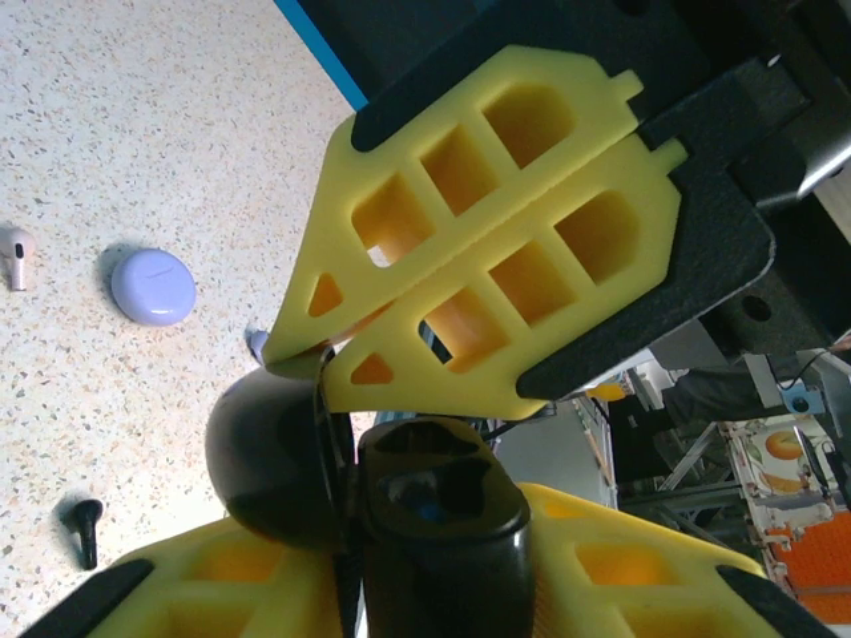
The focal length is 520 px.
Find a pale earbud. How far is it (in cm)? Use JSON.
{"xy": [16, 242], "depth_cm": 25.8}
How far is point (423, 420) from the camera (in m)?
0.088
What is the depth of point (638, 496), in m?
3.356
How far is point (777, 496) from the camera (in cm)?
283.2
